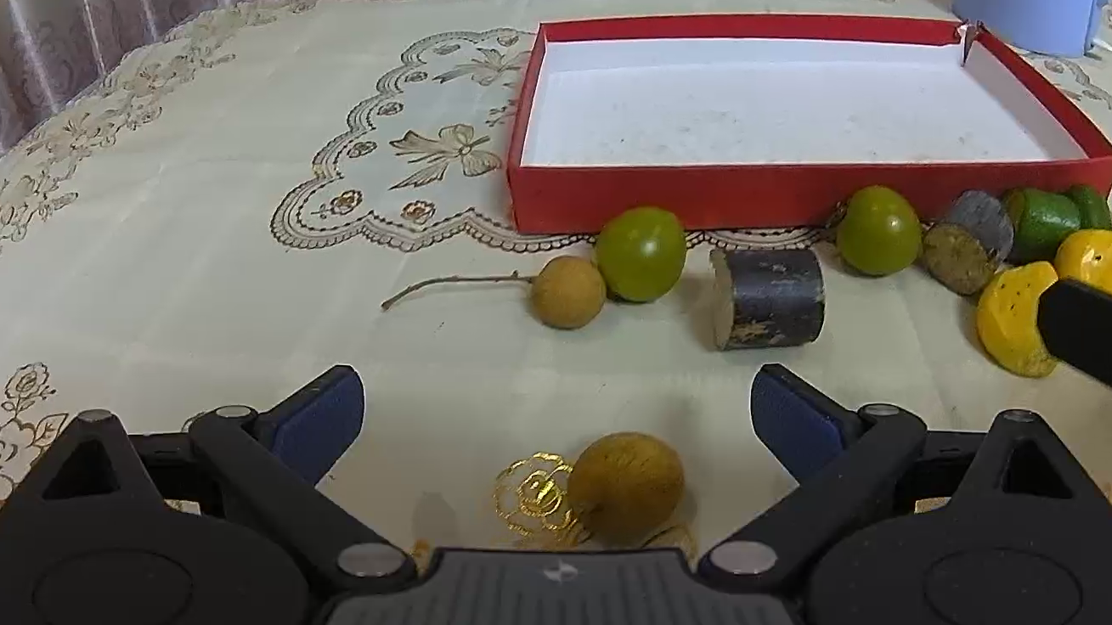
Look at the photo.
For someone standing behind the camera and looking the same way, is the red box at x=868, y=86 to their left or right?
=> right
Dragging the red box at x=868, y=86 to the left in the image: away from the centre or toward the centre?
=> toward the centre
